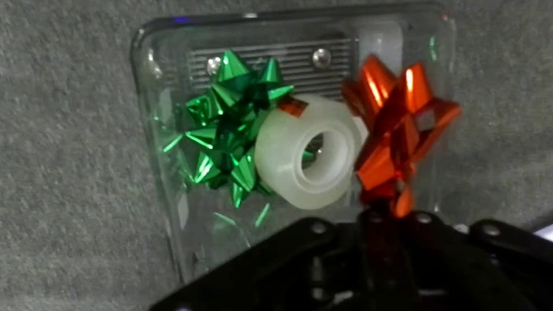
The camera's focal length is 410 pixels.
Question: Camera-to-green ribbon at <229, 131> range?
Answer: about 19.6 cm

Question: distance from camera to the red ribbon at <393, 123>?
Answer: about 13.1 cm

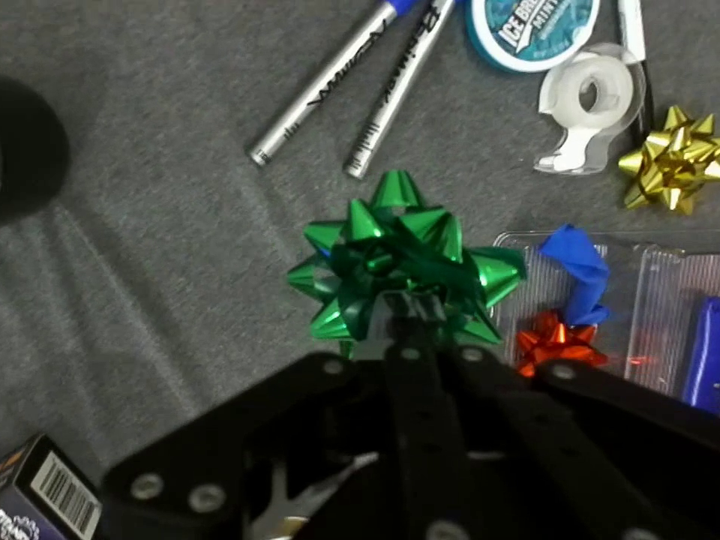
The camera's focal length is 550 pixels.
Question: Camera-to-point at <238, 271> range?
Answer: about 35.8 cm

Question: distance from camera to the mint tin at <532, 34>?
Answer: about 35.4 cm

